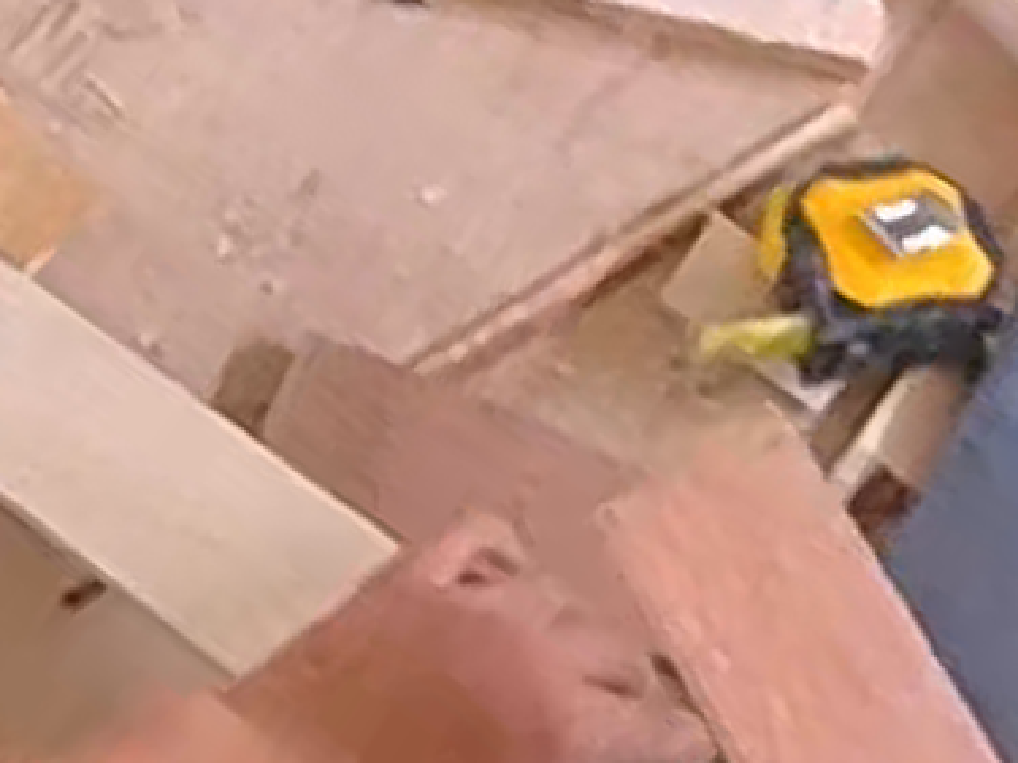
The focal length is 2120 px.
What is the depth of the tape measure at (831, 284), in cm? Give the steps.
Opposite edges: (700, 336), (998, 336)
Real size: about 10.9 cm
Apparent size = 998 - 700 = 298 px
Distance from the camera = focal length * real size / apparent size = 2120 * 10.9 / 298 = 77.5 cm
